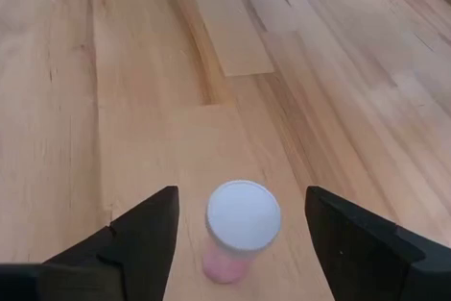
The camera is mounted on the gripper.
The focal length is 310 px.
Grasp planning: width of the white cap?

25 mm.

